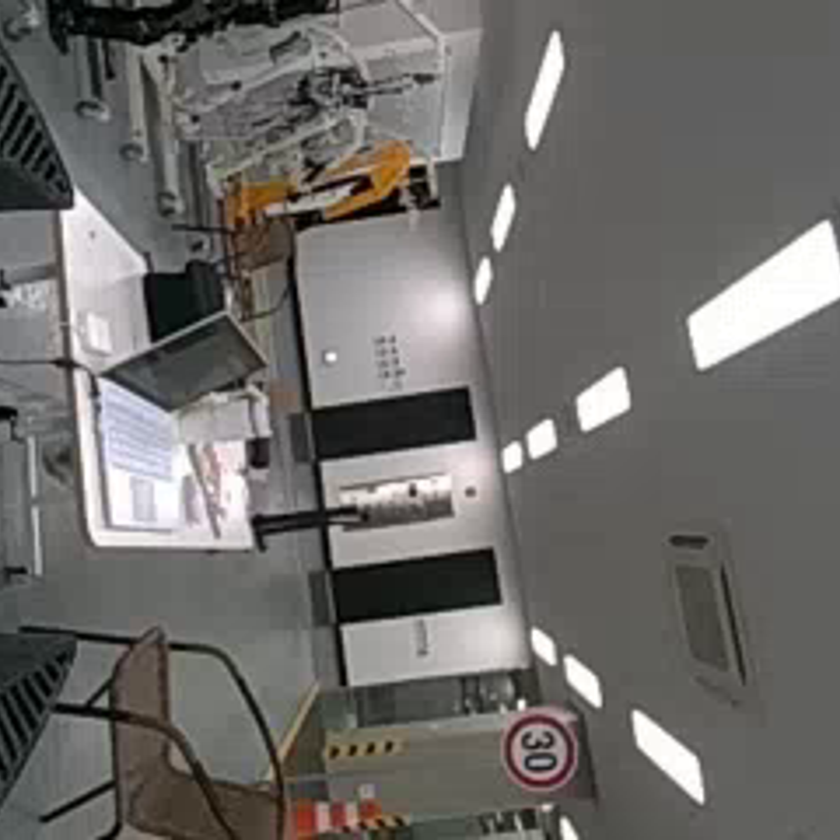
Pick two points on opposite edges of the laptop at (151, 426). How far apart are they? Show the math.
Real span ≈ 35.0 cm
Endpoints: (106, 512), (211, 315)
Apparent span = √((211 - 106)² + (512 - 315)²) = 223 px
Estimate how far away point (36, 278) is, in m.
1.284
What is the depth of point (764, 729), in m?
3.566
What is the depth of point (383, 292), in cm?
883.1
